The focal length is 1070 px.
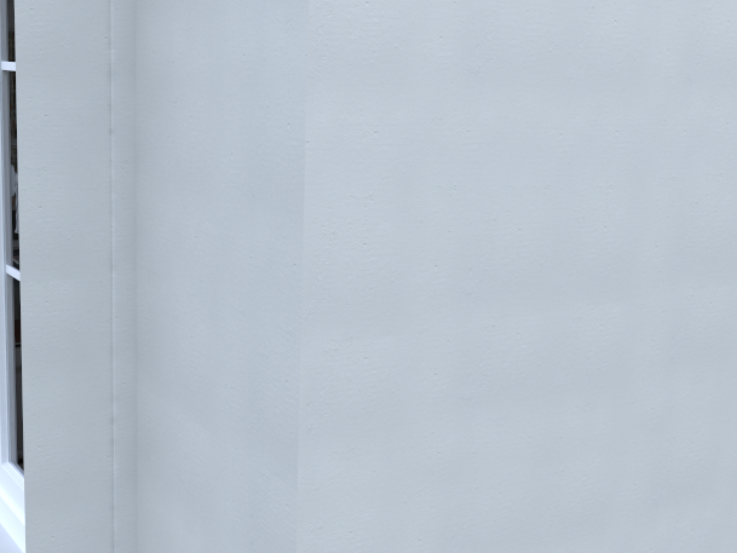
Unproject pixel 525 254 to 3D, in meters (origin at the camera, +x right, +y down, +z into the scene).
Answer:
(0.30, -0.04, 2.08)

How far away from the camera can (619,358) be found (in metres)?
2.30

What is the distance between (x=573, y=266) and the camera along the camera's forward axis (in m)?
2.17

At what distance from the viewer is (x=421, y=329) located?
197 centimetres

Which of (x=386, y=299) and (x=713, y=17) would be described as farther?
(x=713, y=17)

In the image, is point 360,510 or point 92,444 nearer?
point 360,510

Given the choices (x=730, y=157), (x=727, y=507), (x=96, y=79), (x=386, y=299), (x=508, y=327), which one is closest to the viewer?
(x=386, y=299)

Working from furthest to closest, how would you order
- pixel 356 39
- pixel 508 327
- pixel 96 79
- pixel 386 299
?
pixel 96 79, pixel 508 327, pixel 386 299, pixel 356 39

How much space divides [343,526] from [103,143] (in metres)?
0.96

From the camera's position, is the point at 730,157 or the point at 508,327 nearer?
the point at 508,327

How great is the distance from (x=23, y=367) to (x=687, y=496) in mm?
1518

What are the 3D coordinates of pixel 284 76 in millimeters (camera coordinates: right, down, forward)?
(-140, -335, 1779)

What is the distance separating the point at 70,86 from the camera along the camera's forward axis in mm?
2205

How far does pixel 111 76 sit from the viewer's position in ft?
7.39

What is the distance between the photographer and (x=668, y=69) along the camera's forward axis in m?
2.22

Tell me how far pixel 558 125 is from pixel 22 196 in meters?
1.10

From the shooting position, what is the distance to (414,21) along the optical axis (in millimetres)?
1828

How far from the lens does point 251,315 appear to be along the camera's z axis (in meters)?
1.95

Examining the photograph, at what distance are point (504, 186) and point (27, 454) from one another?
1174 mm

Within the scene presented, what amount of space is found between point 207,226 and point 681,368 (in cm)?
110

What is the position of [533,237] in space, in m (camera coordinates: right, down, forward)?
(0.32, -0.08, 2.09)

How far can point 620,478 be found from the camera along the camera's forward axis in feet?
7.78

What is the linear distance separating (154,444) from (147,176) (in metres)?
0.60
